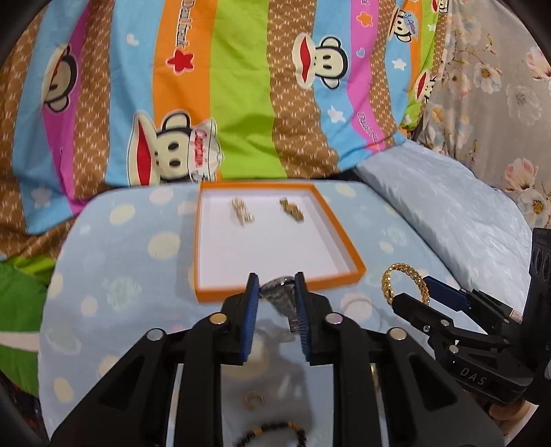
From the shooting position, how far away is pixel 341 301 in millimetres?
243

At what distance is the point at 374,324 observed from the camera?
222 millimetres

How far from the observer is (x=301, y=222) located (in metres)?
0.345

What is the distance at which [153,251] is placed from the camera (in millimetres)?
253

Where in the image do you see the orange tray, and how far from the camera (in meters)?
[356,266], 0.265 meters

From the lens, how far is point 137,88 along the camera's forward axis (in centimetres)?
29.5

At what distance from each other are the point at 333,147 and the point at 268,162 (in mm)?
166

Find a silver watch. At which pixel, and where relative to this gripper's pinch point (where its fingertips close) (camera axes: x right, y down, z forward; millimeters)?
[280, 292], offset (3, 8, -4)

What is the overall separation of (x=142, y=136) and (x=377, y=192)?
0.543 meters

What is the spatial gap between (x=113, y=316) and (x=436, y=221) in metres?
0.581

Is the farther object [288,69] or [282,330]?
[288,69]

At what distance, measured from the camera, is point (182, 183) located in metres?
0.377

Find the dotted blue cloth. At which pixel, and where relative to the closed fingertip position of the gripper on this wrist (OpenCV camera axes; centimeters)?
(114,262), offset (-21.9, 1.8, 9.5)

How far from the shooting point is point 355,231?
350 mm

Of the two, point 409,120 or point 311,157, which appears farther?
point 409,120

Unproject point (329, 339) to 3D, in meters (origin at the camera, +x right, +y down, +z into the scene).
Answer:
(0.019, 0.042, 0.067)

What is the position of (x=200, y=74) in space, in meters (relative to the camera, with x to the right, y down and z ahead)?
(-0.166, -0.332, 0.366)

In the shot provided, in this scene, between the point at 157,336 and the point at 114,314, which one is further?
the point at 114,314

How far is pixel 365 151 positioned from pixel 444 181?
35.8 cm

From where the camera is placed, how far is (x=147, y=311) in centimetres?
19.2

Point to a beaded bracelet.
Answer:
(272,434)
